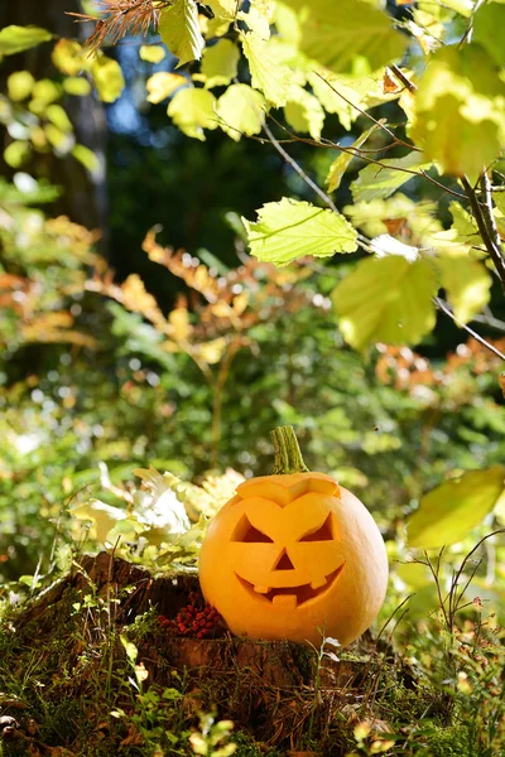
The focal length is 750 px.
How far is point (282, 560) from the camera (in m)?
1.053
